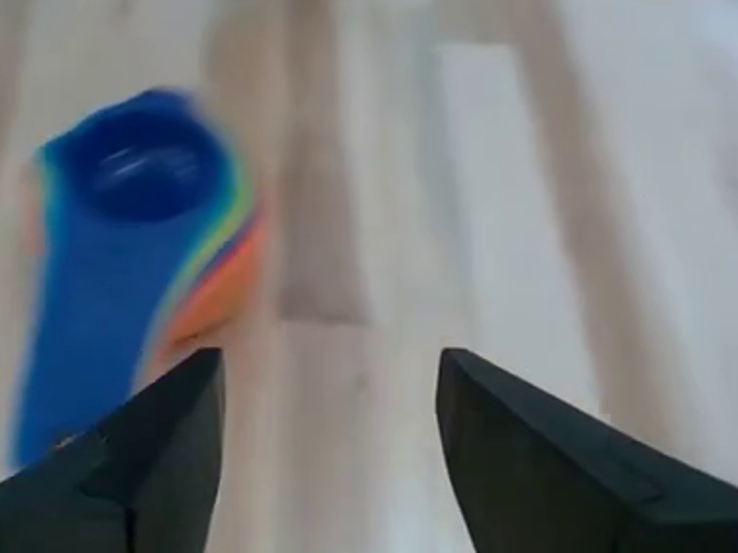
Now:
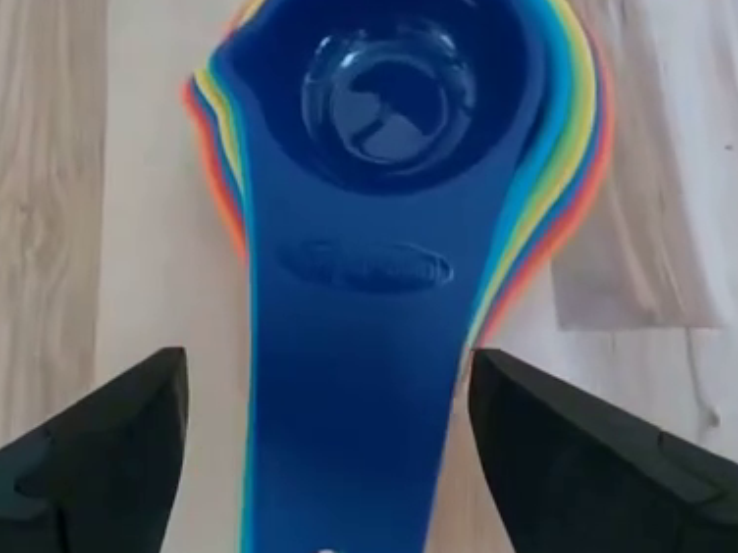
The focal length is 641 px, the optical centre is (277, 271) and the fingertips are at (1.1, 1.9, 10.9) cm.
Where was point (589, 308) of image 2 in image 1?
[297, 309]
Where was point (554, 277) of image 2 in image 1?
[276, 288]
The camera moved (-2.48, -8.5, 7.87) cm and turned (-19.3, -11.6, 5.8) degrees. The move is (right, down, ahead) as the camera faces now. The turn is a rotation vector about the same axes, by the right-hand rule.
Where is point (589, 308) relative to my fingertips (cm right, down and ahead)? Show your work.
Match in image 1: (297, 309)
Lens distortion: small
With the camera's turn undone = (297, 309) rotated by (19.3, 11.6, -5.8) degrees = (427, 76)
Disparity in y = 76 - 308 = -232 px
Pixels from centre = 76 - 271 = -195 px
Depth = (focal length * move down - pixels from centre * move ahead) / disparity = (641 * (-8.5) - (-195) * 7.87) / (-232) = (-5448.5 - (-1534.65)) / (-232) = -3913.85 / (-232) = 16.9 cm
Right of the camera = (x - centre x) * depth / focal length = (589 - 277) * 16.9 / 641 = 8.2 cm
Down from the camera = (y - centre y) * depth / focal length = (308 - 271) * 16.9 / 641 = 1.0 cm
From the fingertips = (right, down, depth) - fingertips = (8.2, 1.0, 16.9) - (1.1, 1.9, 10.9) = (7.1, -0.9, 6.0) cm
Between the fingers? no
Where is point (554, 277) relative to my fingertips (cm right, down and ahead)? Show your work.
Match in image 1: (276, 288)
Lens distortion: small
With the camera's turn undone = (276, 288) rotated by (19.3, 11.6, -5.8) degrees = (402, 56)
Disparity in y = 56 - 277 = -221 px
Pixels from centre = 56 - 271 = -215 px
Depth = (focal length * move down - pixels from centre * move ahead) / disparity = (641 * (-8.5) - (-215) * 7.87) / (-221) = (-5448.5 - (-1692.05)) / (-221) = -3756.45 / (-221) = 17.0 cm
Right of the camera = (x - centre x) * depth / focal length = (554 - 277) * 17.0 / 641 = 7.3 cm
Down from the camera = (y - centre y) * depth / focal length = (277 - 271) * 17.0 / 641 = 0.2 cm
From the fingertips = (right, down, depth) - fingertips = (7.3, 0.2, 17.0) - (1.1, 1.9, 10.9) = (6.2, -1.7, 6.1) cm
Between the fingers? no
